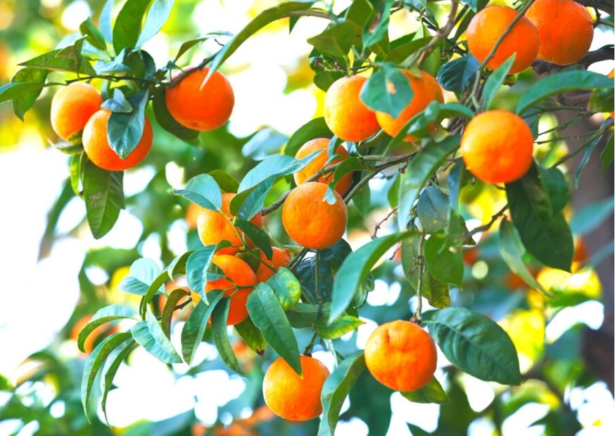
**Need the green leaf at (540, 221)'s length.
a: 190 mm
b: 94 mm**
b

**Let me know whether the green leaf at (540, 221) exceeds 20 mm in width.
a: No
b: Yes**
b

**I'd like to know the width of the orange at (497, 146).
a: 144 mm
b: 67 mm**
b

